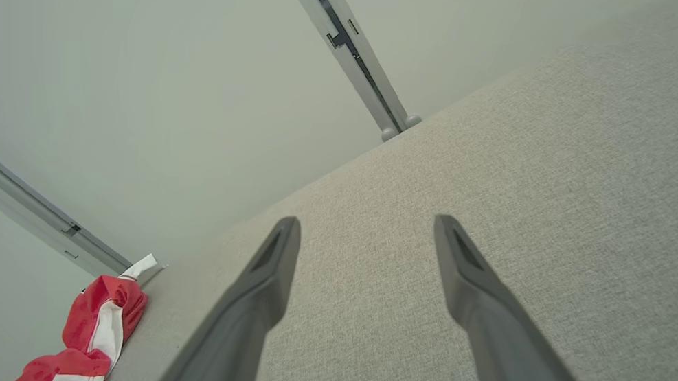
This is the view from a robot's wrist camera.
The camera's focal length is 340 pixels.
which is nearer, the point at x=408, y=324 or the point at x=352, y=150 the point at x=408, y=324
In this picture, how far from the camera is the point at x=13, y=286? 83.6 centimeters
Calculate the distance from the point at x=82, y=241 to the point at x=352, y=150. 87.2 centimeters
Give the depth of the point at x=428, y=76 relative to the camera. 79.8 centimeters
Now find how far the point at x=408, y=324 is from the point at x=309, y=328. 9.5 centimeters
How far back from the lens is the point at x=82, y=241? 104.9 centimeters
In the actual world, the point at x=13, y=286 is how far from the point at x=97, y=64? 58.5 centimeters
